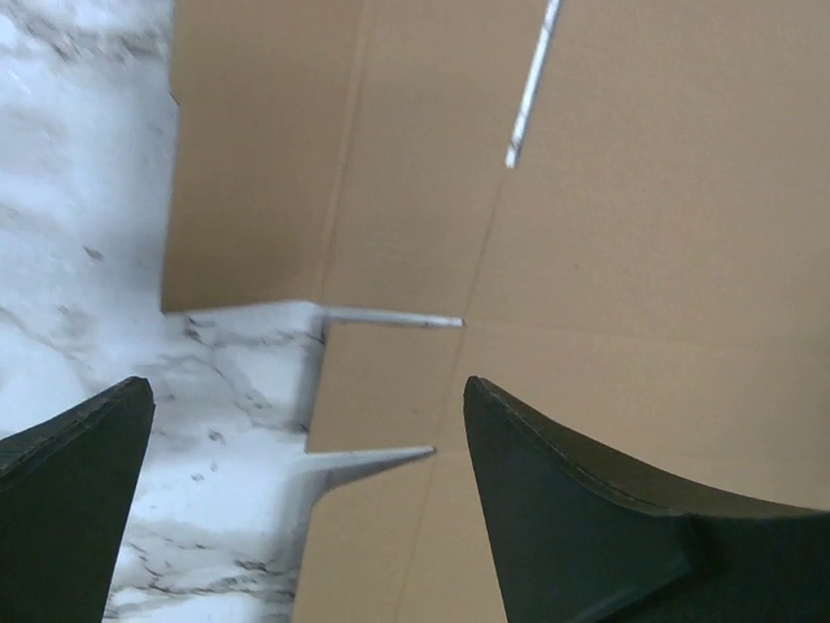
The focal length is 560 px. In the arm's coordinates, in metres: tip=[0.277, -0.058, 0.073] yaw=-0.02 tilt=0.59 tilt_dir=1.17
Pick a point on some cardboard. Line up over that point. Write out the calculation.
Cardboard: pixel (650, 265)
Going straight down, the gripper lands at: (271, 316)
Error right in the image ≈ 0.159 m
Error up in the image ≈ 0.012 m
Image right, in the arm's axes = (cos(yaw), sin(yaw)) = (cos(-0.02), sin(-0.02)) = (1.000, -0.020)
Image up, in the arm's axes = (-sin(yaw), cos(yaw)) = (0.020, 1.000)
Move = error right × image right + error up × image up = 0.159 × (1.000, -0.020) + 0.012 × (0.020, 1.000) = (0.159, 0.009) m
New position = tip + move = (0.277, -0.058) + (0.159, 0.009) = (0.436, -0.049) m
Length of the move = √(0.159² + 0.009²) = 0.159 m
Already lined up (within 0.02 m)? 0.159 ≥ 0.02, so no
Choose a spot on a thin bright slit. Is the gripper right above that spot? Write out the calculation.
Thin bright slit: pixel (547, 26)
Going straight down, the gripper lands at: (271, 316)
Error right in the image ≈ 0.096 m
Error up in the image ≈ 0.099 m
Image right, in the arm's axes = (cos(yaw), sin(yaw)) = (cos(-0.02), sin(-0.02)) = (1.000, -0.020)
Image up, in the arm's axes = (-sin(yaw), cos(yaw)) = (0.020, 1.000)
Move = error right × image right + error up × image up = 0.096 × (1.000, -0.020) + 0.099 × (0.020, 1.000) = (0.098, 0.097) m
New position = tip + move = (0.277, -0.058) + (0.098, 0.097) = (0.375, 0.039) m
Length of the move = √(0.098² + 0.097²) = 0.138 m
Lined up (within 0.02 m)? 0.138 ≥ 0.02, so no
